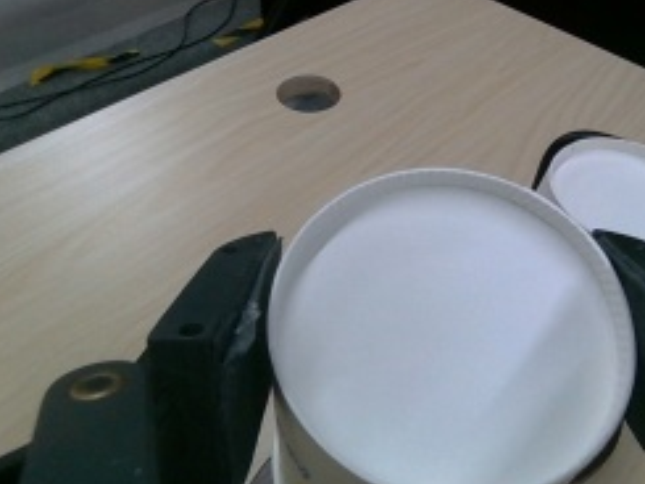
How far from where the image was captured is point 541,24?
1.738ft

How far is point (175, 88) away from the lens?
446 millimetres

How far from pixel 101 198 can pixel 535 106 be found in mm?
324

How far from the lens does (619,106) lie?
0.44 m

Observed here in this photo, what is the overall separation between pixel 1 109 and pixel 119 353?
141.1 cm

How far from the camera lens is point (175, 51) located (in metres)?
1.68

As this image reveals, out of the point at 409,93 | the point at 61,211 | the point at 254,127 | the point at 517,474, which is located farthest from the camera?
the point at 409,93

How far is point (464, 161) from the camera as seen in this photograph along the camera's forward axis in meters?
0.39

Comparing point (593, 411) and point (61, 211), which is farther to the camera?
point (61, 211)

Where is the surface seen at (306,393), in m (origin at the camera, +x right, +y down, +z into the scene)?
(-0.002, 0.020, 0.078)

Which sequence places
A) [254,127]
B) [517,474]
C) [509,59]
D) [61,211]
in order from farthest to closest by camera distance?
[509,59]
[254,127]
[61,211]
[517,474]

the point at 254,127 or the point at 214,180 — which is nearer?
the point at 214,180

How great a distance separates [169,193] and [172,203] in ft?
0.04

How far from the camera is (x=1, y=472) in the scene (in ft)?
0.22

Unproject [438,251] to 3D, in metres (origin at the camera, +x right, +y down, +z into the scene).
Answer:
(0.018, 0.001, 0.088)

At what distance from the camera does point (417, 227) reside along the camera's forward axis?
9.0 centimetres

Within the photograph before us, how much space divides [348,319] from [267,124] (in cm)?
35.0

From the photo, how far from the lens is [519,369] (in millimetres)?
78

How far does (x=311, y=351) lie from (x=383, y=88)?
0.40 meters

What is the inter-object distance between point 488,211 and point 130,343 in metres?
0.25

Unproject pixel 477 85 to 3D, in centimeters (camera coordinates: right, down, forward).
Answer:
(12.7, -12.8, 45.6)

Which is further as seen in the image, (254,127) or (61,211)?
(254,127)

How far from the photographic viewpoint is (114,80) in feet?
5.14
